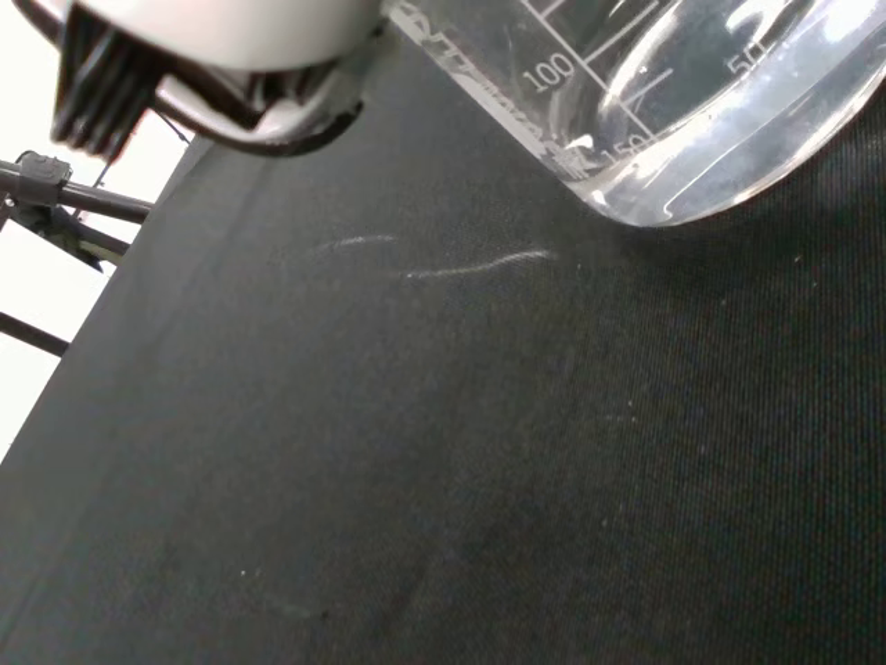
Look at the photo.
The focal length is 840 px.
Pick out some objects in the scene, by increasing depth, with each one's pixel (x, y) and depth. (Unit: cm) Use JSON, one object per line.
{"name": "clear glass beaker", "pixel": [654, 112], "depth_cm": 12.6}
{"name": "black metal stand", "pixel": [89, 198], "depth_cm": 65.7}
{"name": "black metal stand", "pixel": [21, 331], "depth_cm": 97.5}

